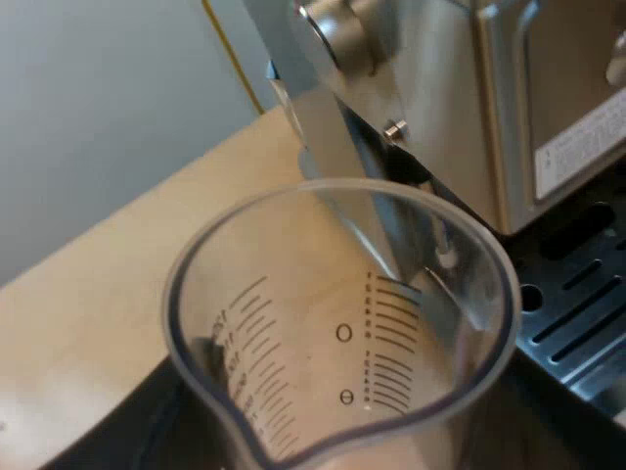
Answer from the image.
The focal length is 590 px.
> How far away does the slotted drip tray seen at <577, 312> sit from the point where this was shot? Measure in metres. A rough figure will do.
Approximately 0.36 metres
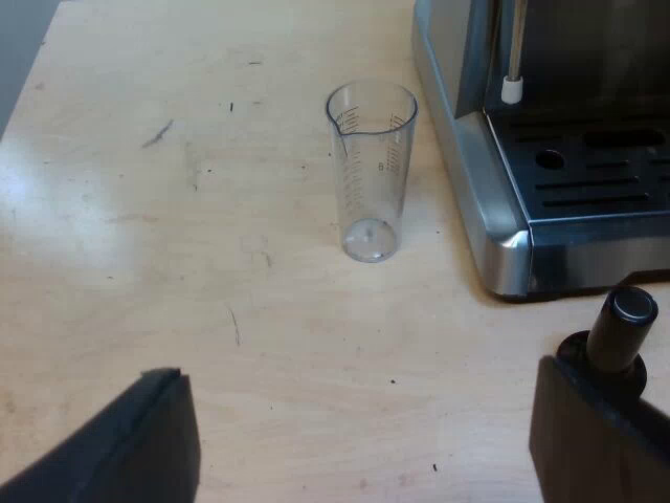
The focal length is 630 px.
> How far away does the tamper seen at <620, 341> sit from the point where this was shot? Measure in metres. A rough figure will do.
Approximately 0.32 metres
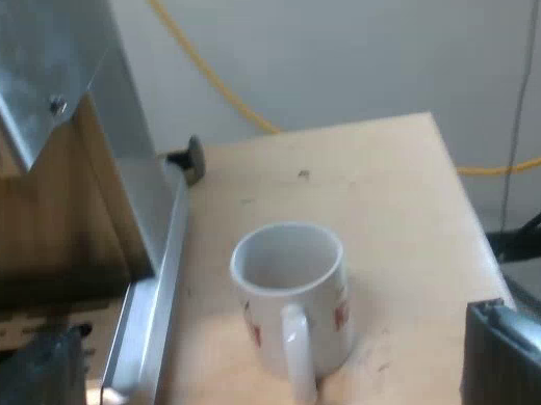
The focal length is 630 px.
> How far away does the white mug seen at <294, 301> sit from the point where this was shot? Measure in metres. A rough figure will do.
Approximately 0.43 metres
